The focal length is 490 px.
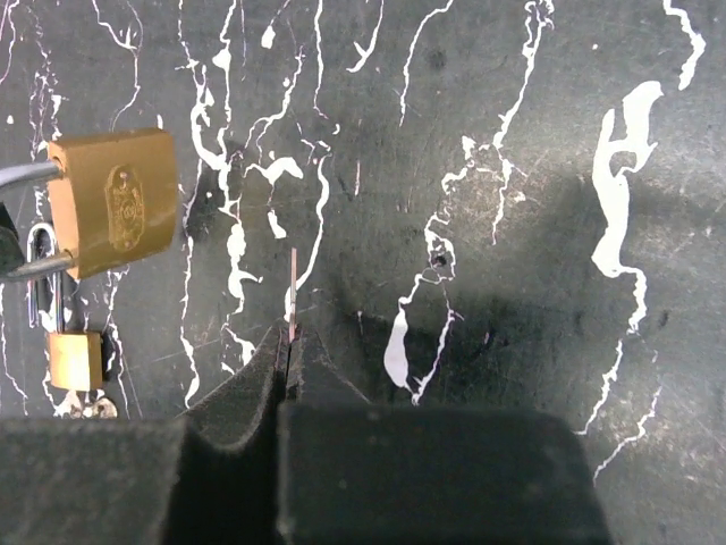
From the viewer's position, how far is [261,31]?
6.98 inches

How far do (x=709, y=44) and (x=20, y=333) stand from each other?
306 mm

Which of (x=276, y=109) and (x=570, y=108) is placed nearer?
(x=570, y=108)

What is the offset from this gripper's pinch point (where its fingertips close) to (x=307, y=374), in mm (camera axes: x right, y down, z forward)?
(10, 2, -48)

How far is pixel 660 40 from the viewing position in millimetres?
136

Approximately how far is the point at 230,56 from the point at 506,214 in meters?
0.117

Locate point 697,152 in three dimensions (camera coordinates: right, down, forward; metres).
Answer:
(0.086, -0.031, 0.135)

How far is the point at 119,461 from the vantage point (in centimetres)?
3.0

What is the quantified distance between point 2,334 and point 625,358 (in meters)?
0.292

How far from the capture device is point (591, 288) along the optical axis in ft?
0.482

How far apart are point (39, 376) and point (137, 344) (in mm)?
77

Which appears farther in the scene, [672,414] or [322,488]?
[672,414]

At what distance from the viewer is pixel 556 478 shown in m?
0.032

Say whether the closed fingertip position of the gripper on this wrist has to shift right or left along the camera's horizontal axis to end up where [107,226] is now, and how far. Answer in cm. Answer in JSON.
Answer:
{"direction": "left", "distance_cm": 6.4}

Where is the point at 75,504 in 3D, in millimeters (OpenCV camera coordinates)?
(-18, 14, 28)

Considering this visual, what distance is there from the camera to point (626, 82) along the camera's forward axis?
0.457 ft

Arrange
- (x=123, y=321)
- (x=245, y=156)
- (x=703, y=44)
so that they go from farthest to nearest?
(x=123, y=321), (x=245, y=156), (x=703, y=44)

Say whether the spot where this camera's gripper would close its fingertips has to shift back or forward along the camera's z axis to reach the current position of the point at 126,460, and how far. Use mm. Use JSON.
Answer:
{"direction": "back", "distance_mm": 117}

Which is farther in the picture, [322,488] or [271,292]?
[271,292]

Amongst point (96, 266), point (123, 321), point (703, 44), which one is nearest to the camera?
point (703, 44)

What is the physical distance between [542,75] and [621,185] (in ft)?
0.125

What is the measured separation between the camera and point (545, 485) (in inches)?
1.26

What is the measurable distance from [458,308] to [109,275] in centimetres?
15.8

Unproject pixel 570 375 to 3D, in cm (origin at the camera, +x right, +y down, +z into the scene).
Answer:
(6.1, 3.1, 15.1)

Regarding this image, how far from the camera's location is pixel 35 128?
0.227m

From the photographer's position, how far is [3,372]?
0.254 metres

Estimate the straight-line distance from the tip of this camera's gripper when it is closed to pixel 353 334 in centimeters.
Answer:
3.3
